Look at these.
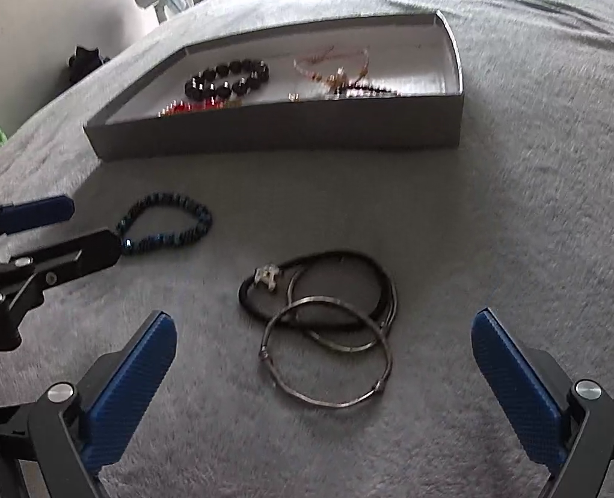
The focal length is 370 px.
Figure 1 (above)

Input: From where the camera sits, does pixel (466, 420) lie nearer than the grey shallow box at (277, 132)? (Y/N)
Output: Y
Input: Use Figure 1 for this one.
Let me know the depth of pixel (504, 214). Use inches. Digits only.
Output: 6.1
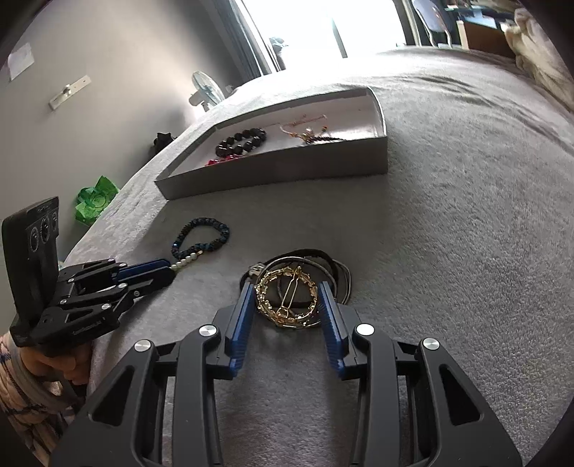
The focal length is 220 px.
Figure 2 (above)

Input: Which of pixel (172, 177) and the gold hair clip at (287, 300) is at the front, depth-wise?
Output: gold hair clip at (287, 300)
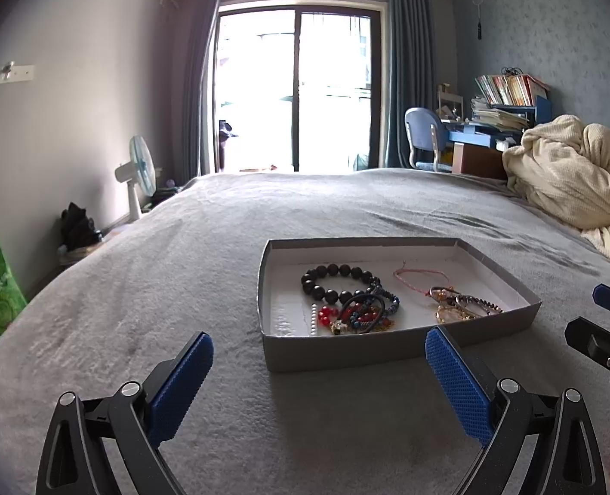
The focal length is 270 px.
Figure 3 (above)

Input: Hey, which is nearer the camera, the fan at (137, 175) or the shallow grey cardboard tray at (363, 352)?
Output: shallow grey cardboard tray
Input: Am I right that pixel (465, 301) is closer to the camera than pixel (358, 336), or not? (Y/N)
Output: N
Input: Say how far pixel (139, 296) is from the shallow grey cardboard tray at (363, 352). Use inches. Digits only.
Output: 10.0
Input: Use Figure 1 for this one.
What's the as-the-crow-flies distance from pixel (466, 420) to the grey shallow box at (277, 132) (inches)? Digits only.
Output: 7.3
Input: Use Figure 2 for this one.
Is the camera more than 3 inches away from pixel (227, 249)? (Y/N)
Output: Y
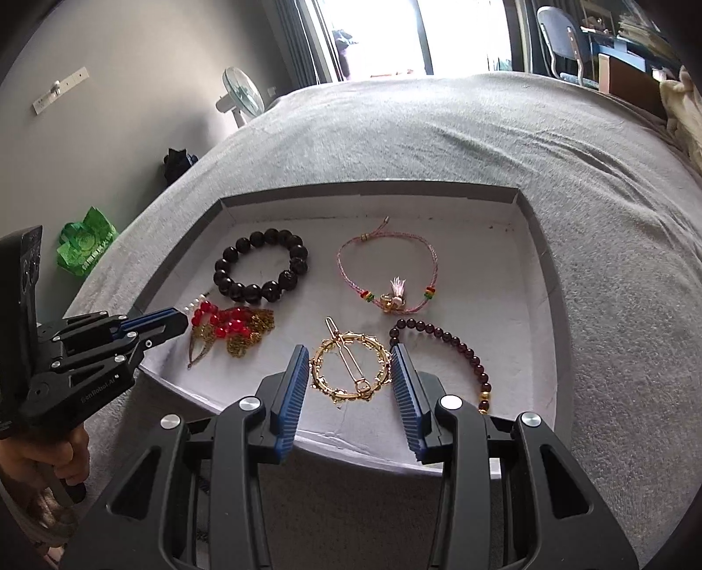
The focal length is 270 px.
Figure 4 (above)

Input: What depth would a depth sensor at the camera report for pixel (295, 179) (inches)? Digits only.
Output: 12.3
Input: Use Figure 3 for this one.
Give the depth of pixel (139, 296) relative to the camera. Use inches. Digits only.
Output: 10.4
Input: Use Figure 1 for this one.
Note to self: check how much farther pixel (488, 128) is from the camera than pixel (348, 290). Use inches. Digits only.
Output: 1.9
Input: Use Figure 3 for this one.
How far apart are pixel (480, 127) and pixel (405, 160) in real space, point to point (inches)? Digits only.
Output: 36.3
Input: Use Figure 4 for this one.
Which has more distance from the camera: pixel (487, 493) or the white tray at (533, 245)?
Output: white tray at (533, 245)
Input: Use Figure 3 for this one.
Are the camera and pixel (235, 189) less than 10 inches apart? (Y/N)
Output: N
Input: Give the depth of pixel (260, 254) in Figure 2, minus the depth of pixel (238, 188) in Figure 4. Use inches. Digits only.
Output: -7.3
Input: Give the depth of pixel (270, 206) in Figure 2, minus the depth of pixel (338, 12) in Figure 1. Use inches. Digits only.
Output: -10.2
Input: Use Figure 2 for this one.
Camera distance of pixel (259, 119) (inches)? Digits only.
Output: 13.6
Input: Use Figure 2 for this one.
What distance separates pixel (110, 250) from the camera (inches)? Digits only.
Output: 10.2
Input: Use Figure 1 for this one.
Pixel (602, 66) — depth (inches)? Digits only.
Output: 8.9
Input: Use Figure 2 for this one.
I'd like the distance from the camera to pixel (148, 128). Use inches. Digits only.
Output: 51.5
